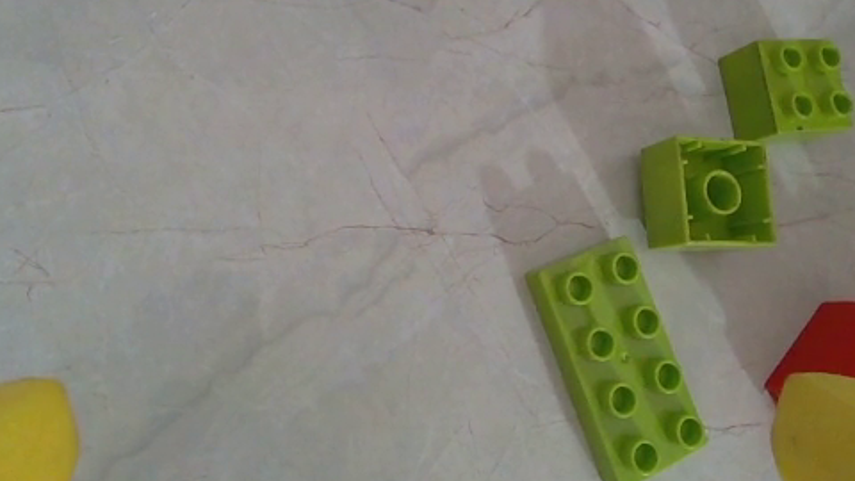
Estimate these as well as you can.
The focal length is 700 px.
### How wide does the hand have to open to take the long green brick at x=620, y=362, in centimetres? Number only.
3.2

### Next, the distance between the upturned green brick at x=708, y=193 and the long green brick at x=620, y=362. I need it in centimetres. Number only.
5.8

### From where this photo was taken, how far away is the upturned green brick at x=708, y=193, in centimetres? Number only.
21.1

